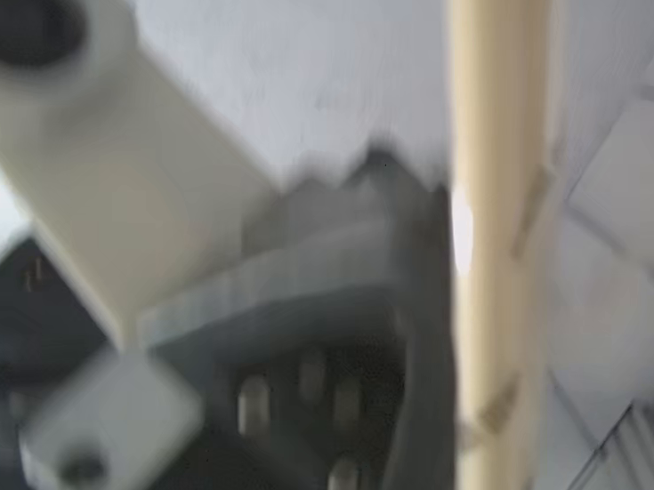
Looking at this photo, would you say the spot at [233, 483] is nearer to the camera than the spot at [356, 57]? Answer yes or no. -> yes
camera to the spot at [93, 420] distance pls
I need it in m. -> 0.116 m
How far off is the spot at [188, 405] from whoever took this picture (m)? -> 0.117 m
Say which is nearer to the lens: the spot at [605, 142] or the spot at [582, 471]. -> the spot at [605, 142]
